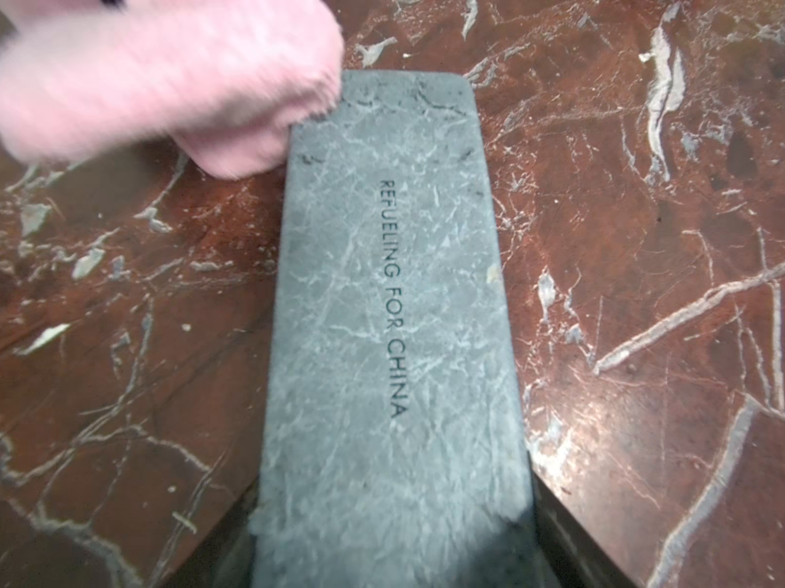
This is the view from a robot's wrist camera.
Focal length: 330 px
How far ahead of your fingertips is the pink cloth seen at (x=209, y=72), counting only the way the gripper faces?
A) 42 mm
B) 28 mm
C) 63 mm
A
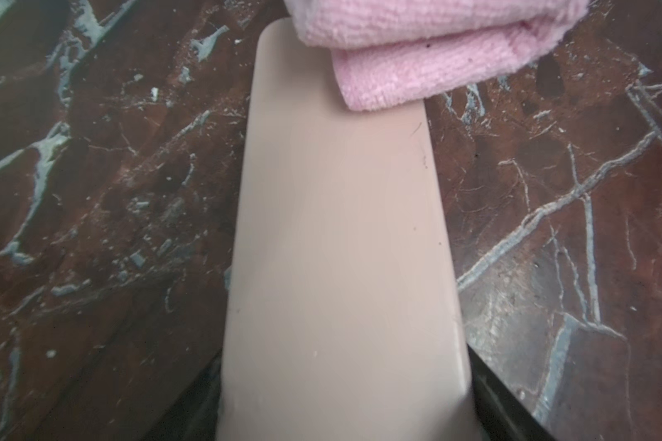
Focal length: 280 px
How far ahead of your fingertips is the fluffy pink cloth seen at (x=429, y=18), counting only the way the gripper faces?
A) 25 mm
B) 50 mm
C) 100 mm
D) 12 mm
A
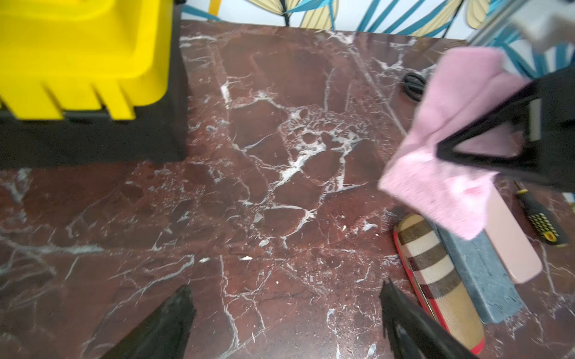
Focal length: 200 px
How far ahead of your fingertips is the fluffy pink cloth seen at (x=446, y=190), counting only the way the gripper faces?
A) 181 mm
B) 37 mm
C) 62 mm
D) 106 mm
D
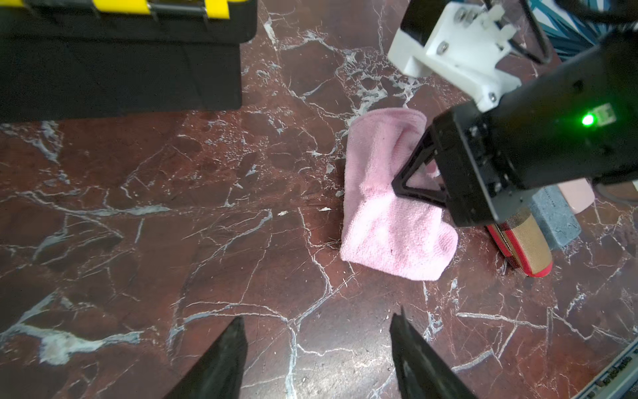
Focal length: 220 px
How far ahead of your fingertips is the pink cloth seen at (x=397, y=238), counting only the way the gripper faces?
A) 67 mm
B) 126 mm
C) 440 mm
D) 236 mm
B
